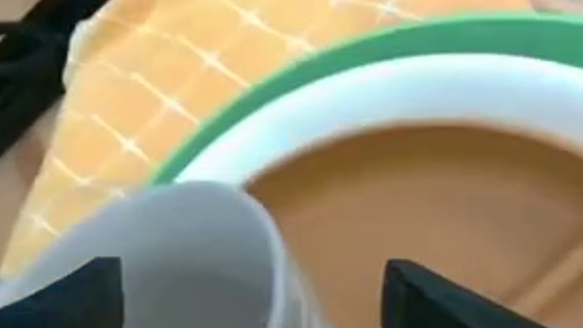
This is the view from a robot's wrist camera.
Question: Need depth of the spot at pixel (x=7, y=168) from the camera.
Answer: 41.1 cm

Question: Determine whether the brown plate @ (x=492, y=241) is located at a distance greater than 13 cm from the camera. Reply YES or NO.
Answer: YES

